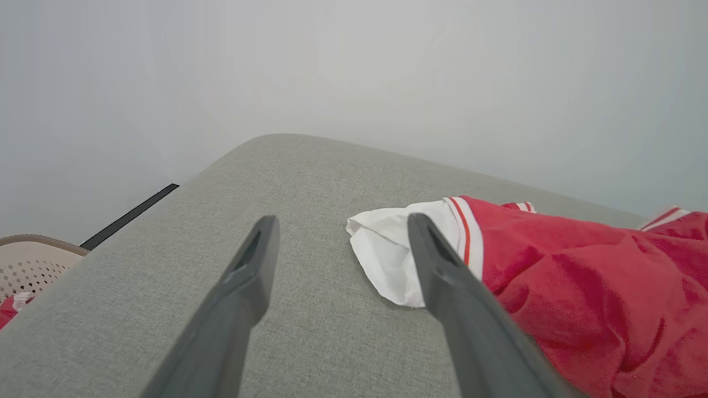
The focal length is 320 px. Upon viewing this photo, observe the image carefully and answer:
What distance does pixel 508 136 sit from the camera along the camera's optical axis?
603mm

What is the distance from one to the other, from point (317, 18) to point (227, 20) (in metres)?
0.189

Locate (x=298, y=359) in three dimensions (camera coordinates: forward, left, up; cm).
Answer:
(22.3, 3.8, -10.8)

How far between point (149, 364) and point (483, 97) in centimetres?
59.4

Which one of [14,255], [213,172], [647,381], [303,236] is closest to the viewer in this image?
[647,381]

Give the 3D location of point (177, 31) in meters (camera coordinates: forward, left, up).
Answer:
(0.641, 0.373, 0.352)

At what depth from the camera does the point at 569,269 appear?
0.689 feet

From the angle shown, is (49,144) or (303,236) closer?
(303,236)

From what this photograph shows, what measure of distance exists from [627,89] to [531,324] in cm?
52.7

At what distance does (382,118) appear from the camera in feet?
2.091

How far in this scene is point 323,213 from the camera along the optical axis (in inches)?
13.43

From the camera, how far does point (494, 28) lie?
0.516 metres

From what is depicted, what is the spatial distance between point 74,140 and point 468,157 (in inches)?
30.93

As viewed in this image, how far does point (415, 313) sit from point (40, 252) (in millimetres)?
666

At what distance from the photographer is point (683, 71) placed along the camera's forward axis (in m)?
0.492

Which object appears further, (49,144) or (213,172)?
(49,144)

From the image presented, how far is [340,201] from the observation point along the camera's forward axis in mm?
363

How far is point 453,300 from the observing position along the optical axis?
0.074 metres

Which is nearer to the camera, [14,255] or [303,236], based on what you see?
[303,236]

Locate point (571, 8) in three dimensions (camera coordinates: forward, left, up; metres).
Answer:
(0.480, -0.340, 0.296)

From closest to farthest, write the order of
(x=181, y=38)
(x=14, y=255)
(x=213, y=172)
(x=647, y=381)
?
(x=647, y=381) < (x=213, y=172) < (x=14, y=255) < (x=181, y=38)

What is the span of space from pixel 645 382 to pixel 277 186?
1.118 feet

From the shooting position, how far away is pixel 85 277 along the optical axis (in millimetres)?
258
